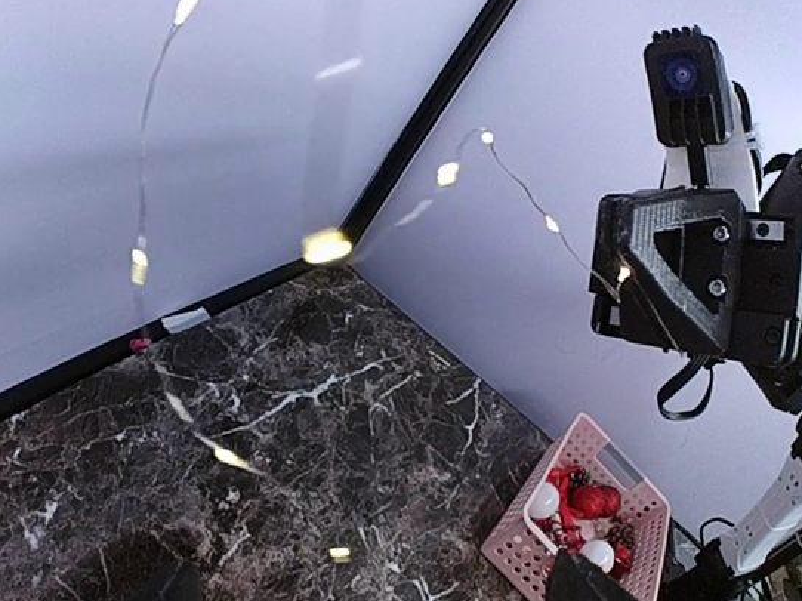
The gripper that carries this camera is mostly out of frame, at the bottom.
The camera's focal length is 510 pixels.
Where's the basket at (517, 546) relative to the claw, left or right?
right
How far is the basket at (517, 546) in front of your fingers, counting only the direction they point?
27.3 cm
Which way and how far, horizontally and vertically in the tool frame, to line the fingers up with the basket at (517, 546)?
right: 15.2 cm, down: 31.5 cm
